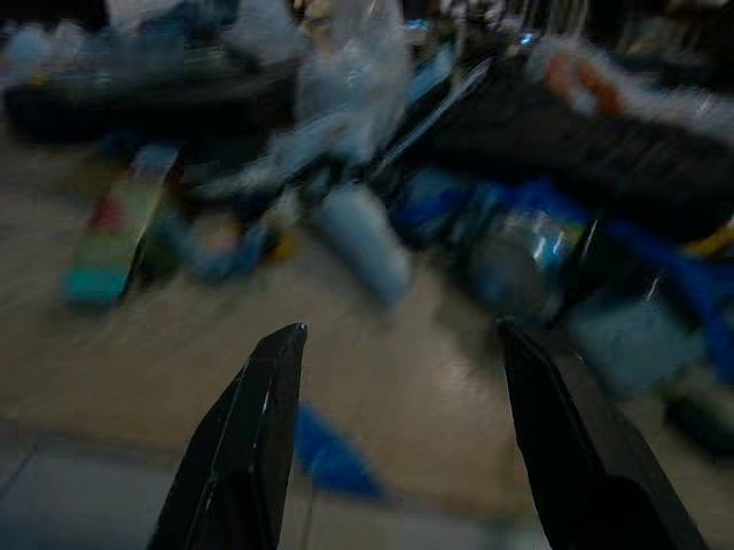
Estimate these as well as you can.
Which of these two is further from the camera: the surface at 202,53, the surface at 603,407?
surface at 202,53
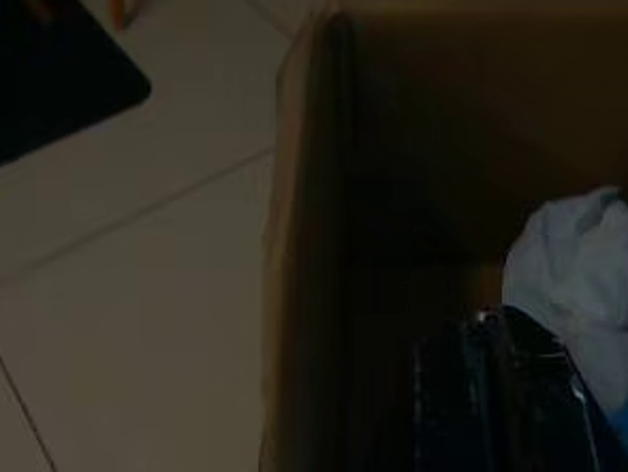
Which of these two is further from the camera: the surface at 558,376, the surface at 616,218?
surface at 616,218
